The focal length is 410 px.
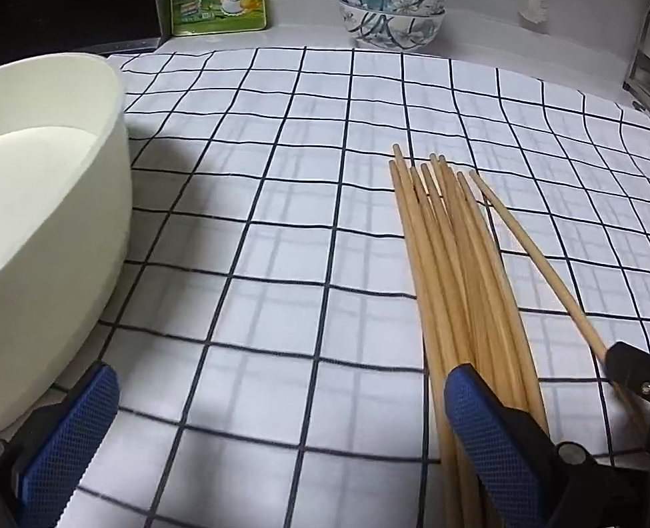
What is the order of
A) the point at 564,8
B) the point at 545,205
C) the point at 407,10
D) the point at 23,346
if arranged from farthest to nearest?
the point at 564,8 > the point at 407,10 > the point at 545,205 > the point at 23,346

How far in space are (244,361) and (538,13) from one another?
0.543 m

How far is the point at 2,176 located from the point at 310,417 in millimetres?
247

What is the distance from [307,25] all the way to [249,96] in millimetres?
232

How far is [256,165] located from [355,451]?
184mm

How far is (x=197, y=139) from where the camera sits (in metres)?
0.272

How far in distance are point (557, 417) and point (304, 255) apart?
14.6 cm

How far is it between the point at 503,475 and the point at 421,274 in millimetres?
129

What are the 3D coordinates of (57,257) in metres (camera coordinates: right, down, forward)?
(-0.088, -0.002, 0.114)

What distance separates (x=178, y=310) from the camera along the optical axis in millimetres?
179

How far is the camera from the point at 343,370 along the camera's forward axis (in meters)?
0.164

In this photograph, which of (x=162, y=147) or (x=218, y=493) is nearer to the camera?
(x=218, y=493)

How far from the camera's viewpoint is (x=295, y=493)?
0.129 meters

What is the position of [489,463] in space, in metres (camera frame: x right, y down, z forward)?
(0.040, 0.047, 0.083)

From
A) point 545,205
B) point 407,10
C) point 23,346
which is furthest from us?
point 407,10

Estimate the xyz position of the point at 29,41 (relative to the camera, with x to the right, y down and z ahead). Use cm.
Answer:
(-42.2, -32.6, 41.0)

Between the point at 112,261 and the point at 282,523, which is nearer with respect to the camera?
the point at 282,523

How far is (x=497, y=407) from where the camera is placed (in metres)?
0.088

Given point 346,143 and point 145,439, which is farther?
point 346,143

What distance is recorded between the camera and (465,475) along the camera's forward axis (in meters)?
0.133

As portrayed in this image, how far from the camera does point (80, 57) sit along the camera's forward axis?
0.655 feet

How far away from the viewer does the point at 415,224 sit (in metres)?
0.218

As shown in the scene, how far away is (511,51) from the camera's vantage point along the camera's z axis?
18.10 inches
